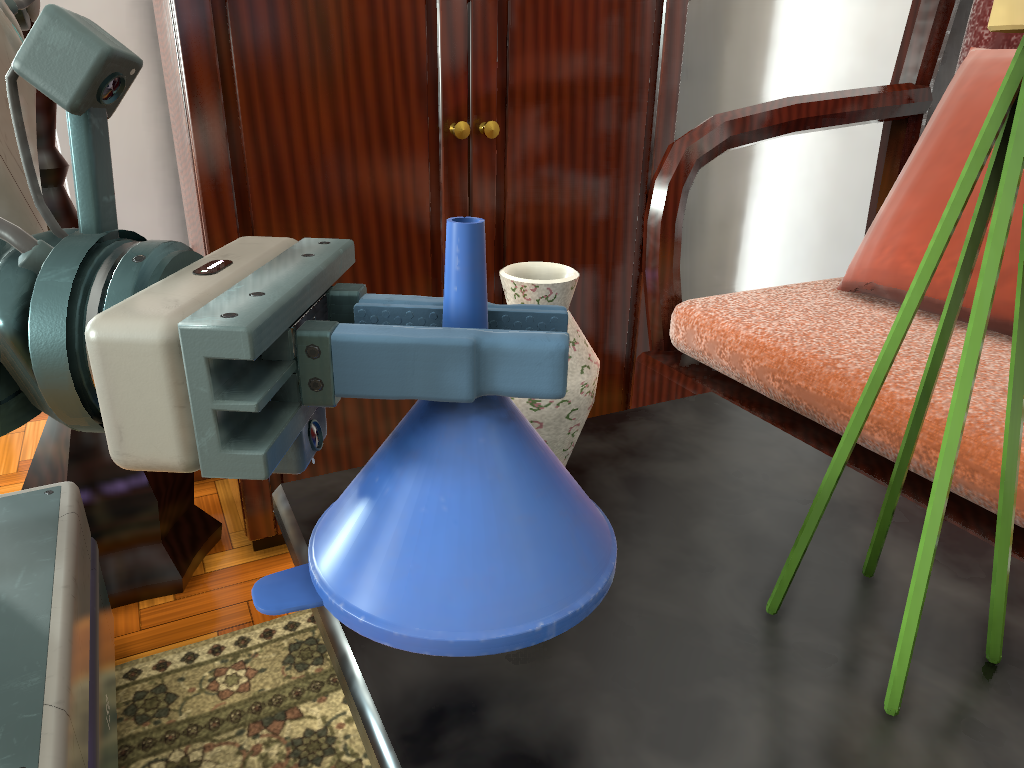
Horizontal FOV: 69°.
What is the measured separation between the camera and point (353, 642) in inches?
12.69

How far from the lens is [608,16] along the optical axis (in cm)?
118.1

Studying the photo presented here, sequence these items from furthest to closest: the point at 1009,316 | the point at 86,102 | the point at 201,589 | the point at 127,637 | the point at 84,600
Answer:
the point at 201,589 → the point at 127,637 → the point at 84,600 → the point at 1009,316 → the point at 86,102

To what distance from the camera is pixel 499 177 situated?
120.3 centimetres

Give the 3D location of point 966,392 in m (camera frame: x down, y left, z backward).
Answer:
(0.003, -0.158, -0.259)

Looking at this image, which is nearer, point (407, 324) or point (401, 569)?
point (401, 569)

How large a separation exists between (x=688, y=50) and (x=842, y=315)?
0.914 metres

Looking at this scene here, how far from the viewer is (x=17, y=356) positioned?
9.14 inches

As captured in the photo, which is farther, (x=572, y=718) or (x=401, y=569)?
(x=572, y=718)

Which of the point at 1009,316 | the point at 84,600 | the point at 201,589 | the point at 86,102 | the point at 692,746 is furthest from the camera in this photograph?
the point at 201,589

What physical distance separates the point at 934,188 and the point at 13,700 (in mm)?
1063

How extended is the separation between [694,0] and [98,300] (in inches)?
61.34

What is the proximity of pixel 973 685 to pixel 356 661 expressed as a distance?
25.6 centimetres

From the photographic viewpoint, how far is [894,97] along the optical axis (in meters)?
1.006

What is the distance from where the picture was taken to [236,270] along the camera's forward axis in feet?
0.804

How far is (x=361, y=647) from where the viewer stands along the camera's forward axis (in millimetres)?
320

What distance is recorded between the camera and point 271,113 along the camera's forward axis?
1010 mm

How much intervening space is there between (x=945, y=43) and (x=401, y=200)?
0.795 metres

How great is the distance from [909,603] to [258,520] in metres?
1.103

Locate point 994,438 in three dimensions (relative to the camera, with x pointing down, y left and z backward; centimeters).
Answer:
(4.4, -38.8, -59.9)

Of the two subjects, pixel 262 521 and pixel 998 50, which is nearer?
pixel 998 50

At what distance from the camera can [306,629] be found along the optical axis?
43.06 inches

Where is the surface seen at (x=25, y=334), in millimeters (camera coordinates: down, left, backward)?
(-15, 150, -229)
